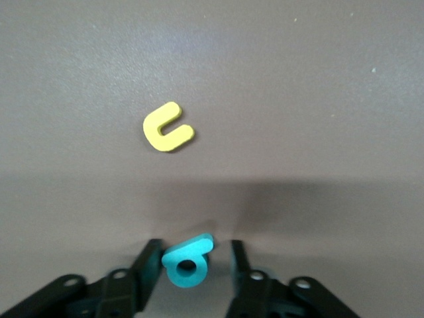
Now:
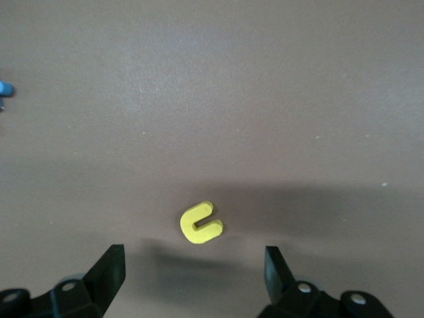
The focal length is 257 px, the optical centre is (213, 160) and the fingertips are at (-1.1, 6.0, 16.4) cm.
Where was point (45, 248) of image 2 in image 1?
out of view
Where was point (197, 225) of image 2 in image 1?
[164, 131]
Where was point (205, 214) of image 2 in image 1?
[173, 114]
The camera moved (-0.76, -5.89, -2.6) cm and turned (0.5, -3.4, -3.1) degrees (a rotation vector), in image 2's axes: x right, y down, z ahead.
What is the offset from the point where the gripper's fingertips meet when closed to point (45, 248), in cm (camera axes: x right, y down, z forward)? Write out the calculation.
In image 1: out of view, so can't triangulate
Depth ≈ 18.1 cm
Right of the camera ≈ -12.0 cm
Down from the camera ≈ 6.3 cm
Offset = (right, down, depth) − fingertips = (-12.0, 6.3, 18.1) − (-1.1, 6.0, 16.4) = (-10.9, 0.3, 1.7) cm
Between the fingers? no
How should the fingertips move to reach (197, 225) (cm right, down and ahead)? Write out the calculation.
In image 1: (164, 131)
Lens distortion: small
With the camera's turn undone = (164, 131) rotated by (-0.5, 3.4, 3.1) degrees = (181, 131)
Shift in y = 131 − 225 = -94 px
Pixels from centre = 131 − 160 = -29 px
Depth = (focal length × move down − pixels from centre × move ahead) / shift = (257 × (-5.89) − (-29) × (-2.6)) / (-94) = (-1513.73 − 75.4) / (-94) = -1589.13 / (-94) = 16.9 cm
Right of the camera = (x − centre x) × depth / focal length = (197 − 213) × 16.9 / 257 = -1.1 cm
Down from the camera = (y − centre y) × depth / focal length = (225 − 160) × 16.9 / 257 = 4.3 cm
Offset = (right, down, depth) − fingertips = (-1.1, 4.3, 16.9) − (-1.1, 6.0, 16.4) = (0.0, -1.7, 0.5) cm
Between the fingers? maybe
